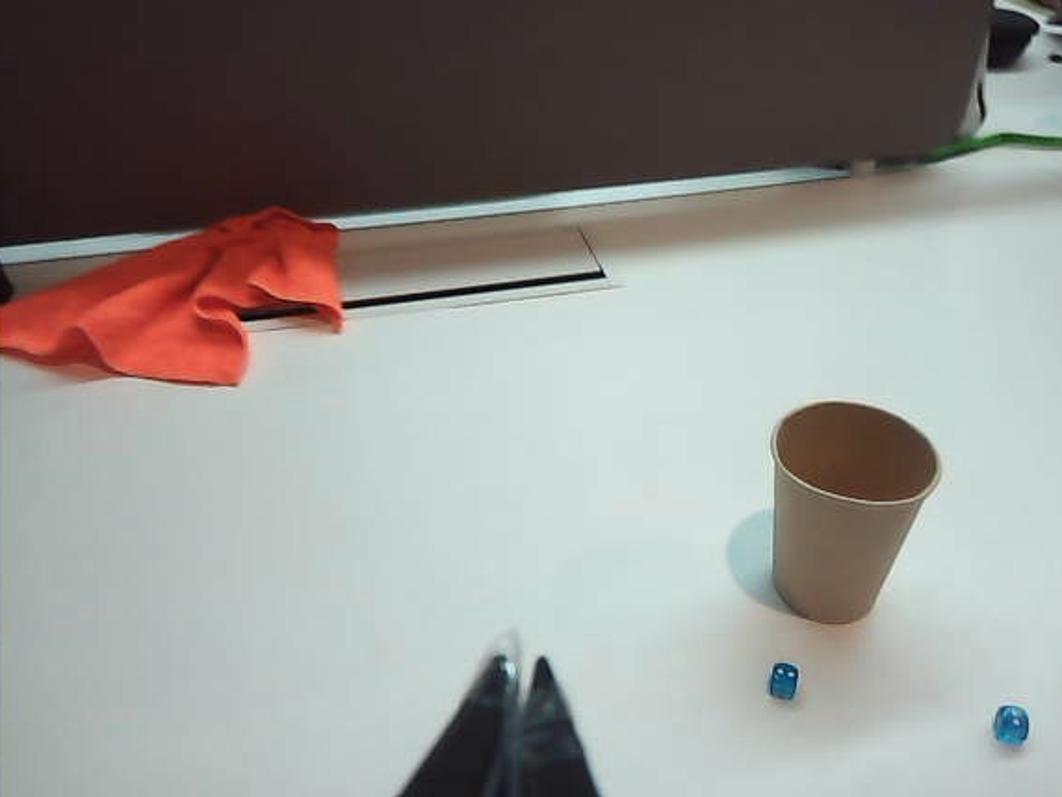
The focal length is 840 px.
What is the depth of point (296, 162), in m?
0.714
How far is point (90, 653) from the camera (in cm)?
40.8
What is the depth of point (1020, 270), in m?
0.728
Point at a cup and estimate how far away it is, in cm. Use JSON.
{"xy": [853, 467], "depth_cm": 43.5}
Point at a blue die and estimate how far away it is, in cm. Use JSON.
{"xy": [782, 684], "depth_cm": 38.6}
